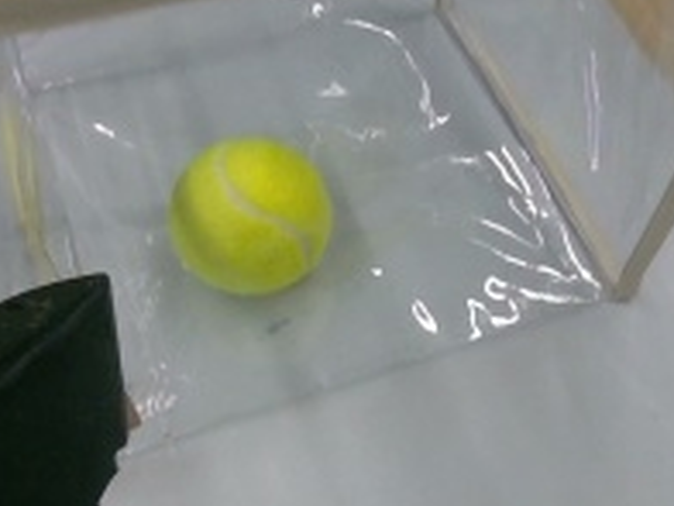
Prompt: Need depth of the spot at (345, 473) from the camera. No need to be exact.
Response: Estimated at 30 centimetres.

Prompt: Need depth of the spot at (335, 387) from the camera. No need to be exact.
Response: Estimated at 32 centimetres.

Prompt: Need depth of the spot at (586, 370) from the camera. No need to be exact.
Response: Estimated at 32 centimetres.

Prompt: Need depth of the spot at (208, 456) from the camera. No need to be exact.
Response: Estimated at 30 centimetres.

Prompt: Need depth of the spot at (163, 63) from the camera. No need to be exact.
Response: Estimated at 41 centimetres.

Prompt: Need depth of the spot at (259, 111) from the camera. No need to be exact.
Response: Estimated at 39 centimetres.

